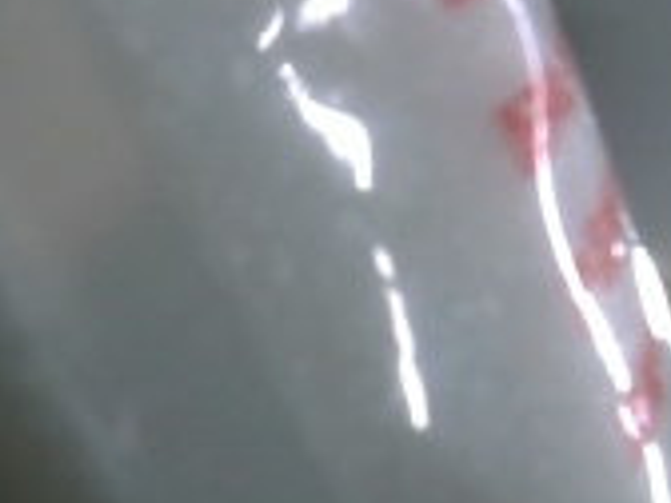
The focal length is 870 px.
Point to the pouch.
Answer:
[253, 273]

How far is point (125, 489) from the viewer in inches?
2.15

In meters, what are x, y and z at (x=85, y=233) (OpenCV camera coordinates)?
(-0.015, -0.001, 0.053)

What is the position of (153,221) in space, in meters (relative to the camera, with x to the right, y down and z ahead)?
(-0.011, -0.002, 0.054)

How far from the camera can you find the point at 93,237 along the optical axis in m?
0.053

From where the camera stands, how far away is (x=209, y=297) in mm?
55

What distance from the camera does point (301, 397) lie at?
5.7 cm

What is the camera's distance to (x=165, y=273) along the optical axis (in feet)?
0.177

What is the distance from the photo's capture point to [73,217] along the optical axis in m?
0.052

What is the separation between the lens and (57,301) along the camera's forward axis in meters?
0.052

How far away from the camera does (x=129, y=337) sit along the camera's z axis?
0.054m

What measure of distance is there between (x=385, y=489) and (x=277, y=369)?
0.011 m
